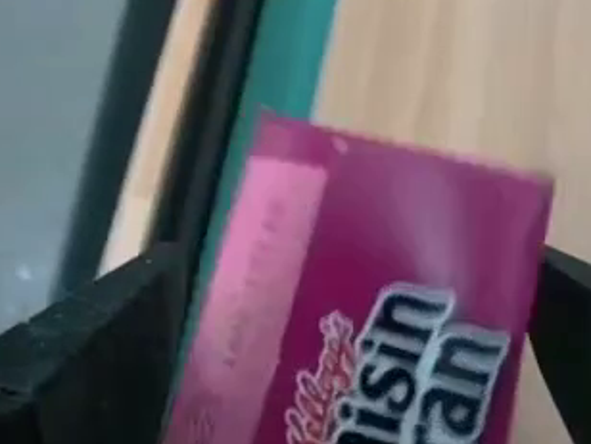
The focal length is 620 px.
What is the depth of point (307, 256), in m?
0.08
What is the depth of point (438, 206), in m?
0.08
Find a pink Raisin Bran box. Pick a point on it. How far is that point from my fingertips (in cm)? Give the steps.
Where the fingertips would meet: pixel (354, 270), depth: about 11.0 cm
Pink Raisin Bran box: pixel (344, 404), depth: about 7.1 cm
Forward = object depth - fingertip depth = 7.1 - 11.0 = -3.9 cm
Right of the fingertips: about -0.5 cm
Down from the fingertips: about 0.9 cm
Total distance = sqrt(forward^2 + right^2 + down^2) = sqrt((-3.9)^2 + (-0.5)^2 + 0.9^2) = 4.0 cm
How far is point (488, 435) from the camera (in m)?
0.07
